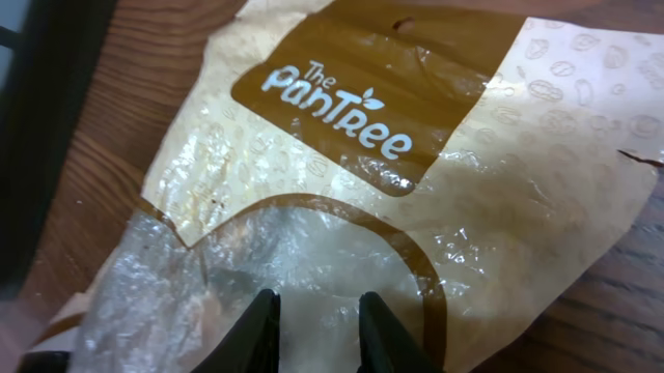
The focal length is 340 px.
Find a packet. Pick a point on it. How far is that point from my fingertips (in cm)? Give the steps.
Where the fingertips would meet: pixel (328, 308), depth ≈ 9.5 cm
Packet: pixel (388, 162), depth ≈ 10.3 cm
Ahead = object depth - fingertip depth = 10.3 - 9.5 = 0.8 cm
Right of the fingertips ≈ 1.8 cm
Down from the fingertips ≈ -4.2 cm
Straight-line distance = √(ahead² + right² + down²) = √(0.8² + 1.8² + (-4.2)²) = 4.6 cm
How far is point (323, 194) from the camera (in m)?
0.109
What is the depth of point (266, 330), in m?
0.073
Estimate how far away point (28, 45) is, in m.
0.212
